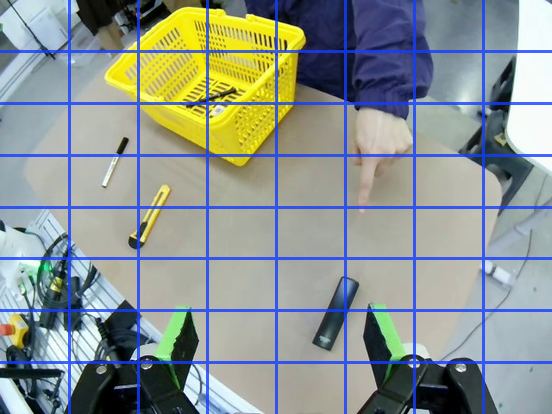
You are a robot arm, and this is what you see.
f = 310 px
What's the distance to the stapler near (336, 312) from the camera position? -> ~44.1 cm
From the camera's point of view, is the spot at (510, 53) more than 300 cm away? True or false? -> False
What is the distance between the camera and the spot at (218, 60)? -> ~67.7 cm
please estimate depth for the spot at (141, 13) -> ~237.4 cm
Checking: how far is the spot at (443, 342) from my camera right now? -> ~43.5 cm
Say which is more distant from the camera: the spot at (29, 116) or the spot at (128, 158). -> The spot at (29, 116)
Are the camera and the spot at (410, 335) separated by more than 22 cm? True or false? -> True
